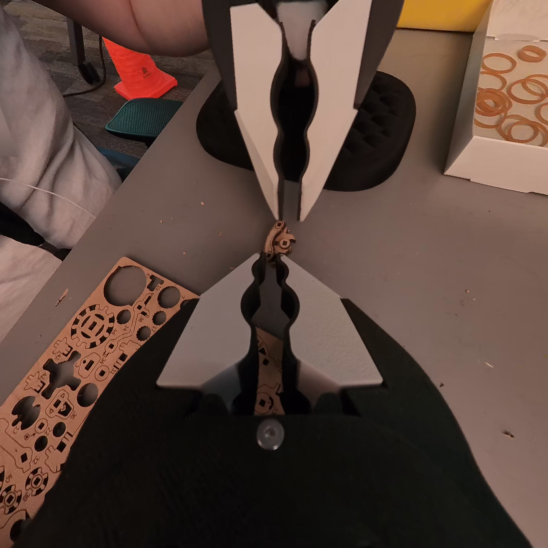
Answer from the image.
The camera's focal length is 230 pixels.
Of the spot at 132,149 and the spot at 3,481, which lies nearer to the camera? Tell me briefly.
Pretty sure it's the spot at 3,481.
Of the spot at 107,328 and the spot at 227,522, which lies nearer to the camera? Tell me briefly.
Pretty sure it's the spot at 227,522.
Of the spot at 515,315 and the spot at 73,195, which lies nearer to the camera? Tell me briefly.
Pretty sure it's the spot at 515,315.
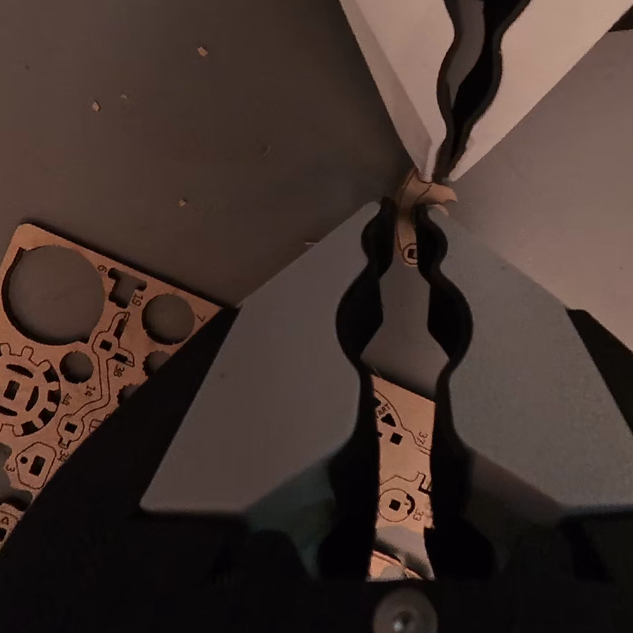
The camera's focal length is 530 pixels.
Of the spot at 335,282 and the spot at 523,171, which lies nearer to the camera? Tell me briefly.
Pretty sure it's the spot at 335,282.
Of the spot at 464,439 and the spot at 132,78, which lies nearer to the camera? Tell me briefly.
Pretty sure it's the spot at 464,439.
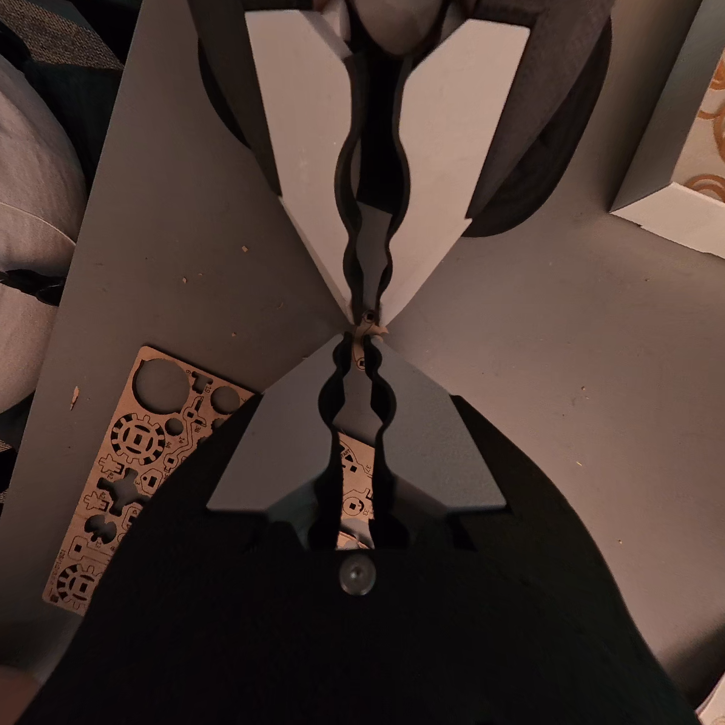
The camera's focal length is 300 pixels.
Of the spot at 604,508 and the spot at 118,71, which lies nearer to the camera? Tell me briefly.
Pretty sure it's the spot at 604,508.
Of the spot at 602,391 and the spot at 524,199, which lies nearer to the camera? Tell me briefly.
Pretty sure it's the spot at 524,199.
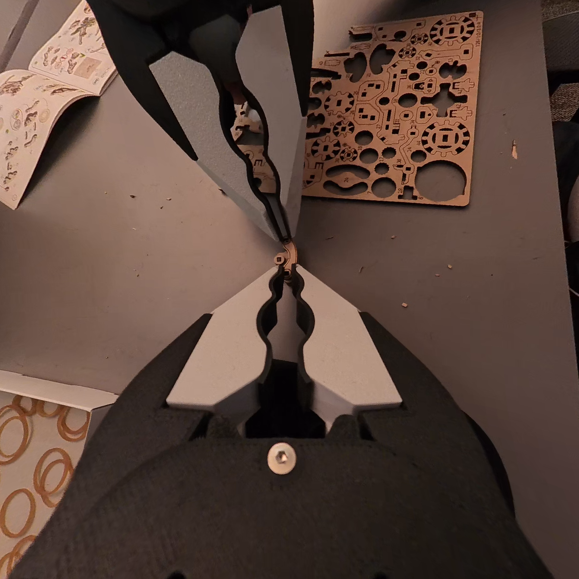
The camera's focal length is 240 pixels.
Of the spot at 30,478 and the spot at 516,366, which lies nearer to the camera? Tell me briefly.
Pretty sure it's the spot at 516,366.
Of the spot at 162,332 and the spot at 304,313, which lies nearer to the camera? Tell me briefly.
Pretty sure it's the spot at 304,313.
